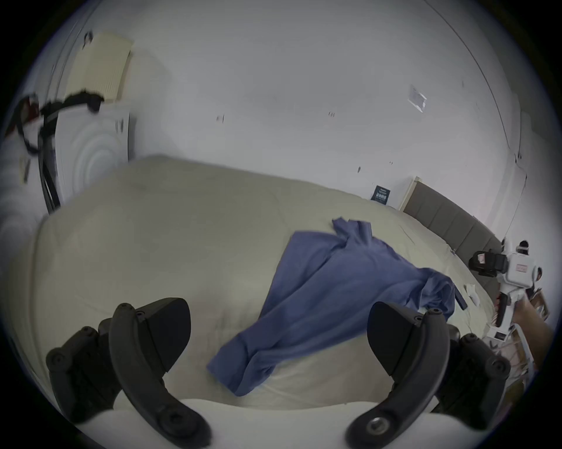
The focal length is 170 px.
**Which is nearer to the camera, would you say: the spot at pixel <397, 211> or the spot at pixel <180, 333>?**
The spot at pixel <180, 333>

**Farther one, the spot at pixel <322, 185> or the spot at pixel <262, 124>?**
The spot at pixel <322, 185>

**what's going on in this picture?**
a robot's gripper is over a bed with a pale sheet and a crumpled blue cloth on it, with a plain wall behind and another robot arm off to the right.

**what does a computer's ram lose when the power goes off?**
the data stored in it

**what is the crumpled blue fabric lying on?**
the bed

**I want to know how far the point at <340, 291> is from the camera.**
0.30 meters

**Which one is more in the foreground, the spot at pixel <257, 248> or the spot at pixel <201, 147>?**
The spot at pixel <257, 248>

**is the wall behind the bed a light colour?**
yes, the wall is white or pale grey.

